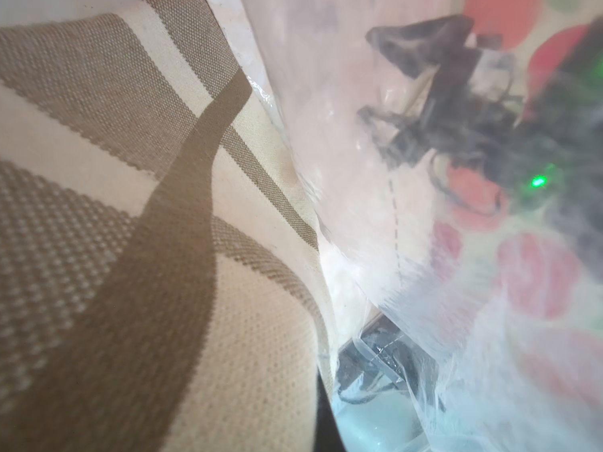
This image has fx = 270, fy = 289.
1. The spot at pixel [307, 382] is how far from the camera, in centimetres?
Estimated at 6.8 cm.
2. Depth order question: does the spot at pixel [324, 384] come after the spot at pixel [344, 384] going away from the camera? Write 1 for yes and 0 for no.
0
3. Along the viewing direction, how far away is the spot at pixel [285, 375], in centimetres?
Close to 6.6 cm.
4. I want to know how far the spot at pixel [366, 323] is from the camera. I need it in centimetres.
About 51.5 cm.
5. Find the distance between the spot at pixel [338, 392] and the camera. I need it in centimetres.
Depth: 49.1 cm.
